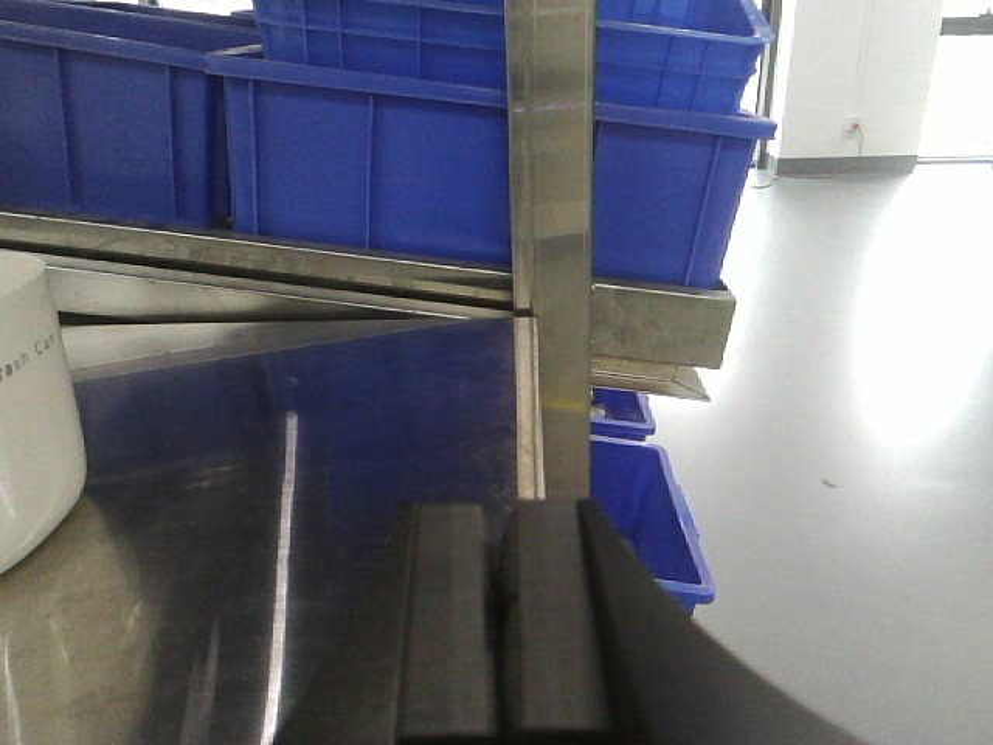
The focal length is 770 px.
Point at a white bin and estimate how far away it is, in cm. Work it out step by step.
Pixel: (33, 410)
Endpoints: (43, 261), (43, 540)
Size in the image = 540 − 261 = 279 px
Real size ≈ 12.8 cm
Depth = focal length × real size ÷ size in the image = 770 × 12.8 ÷ 279 = 35.3 cm
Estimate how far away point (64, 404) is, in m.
0.364
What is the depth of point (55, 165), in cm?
71.8
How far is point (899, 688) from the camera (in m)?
1.288
